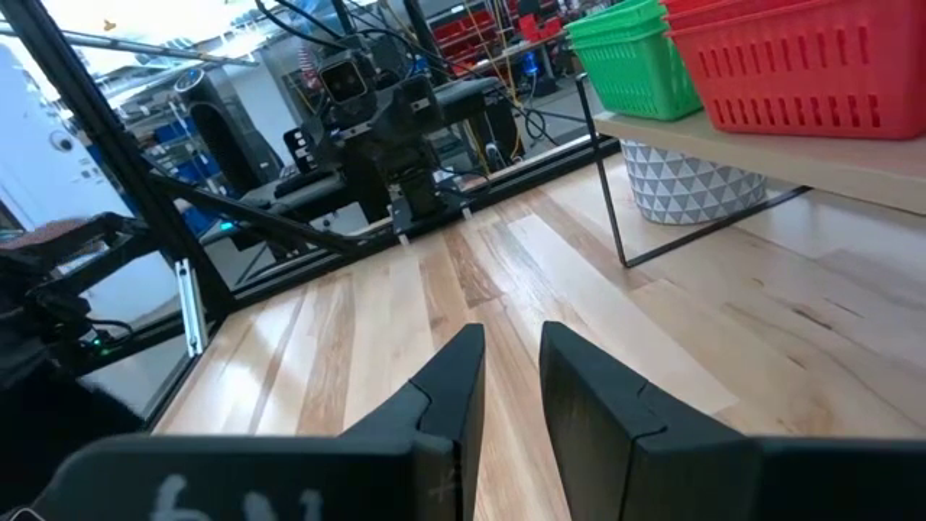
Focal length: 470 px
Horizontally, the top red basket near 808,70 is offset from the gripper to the right.
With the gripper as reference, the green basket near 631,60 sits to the right.
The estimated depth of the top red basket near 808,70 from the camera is 18.6 cm.
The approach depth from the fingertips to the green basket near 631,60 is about 22.3 cm.
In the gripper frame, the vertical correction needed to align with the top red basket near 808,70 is 6.3 cm up.
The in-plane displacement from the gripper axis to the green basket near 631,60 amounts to 9.4 cm right and 7.3 cm up.
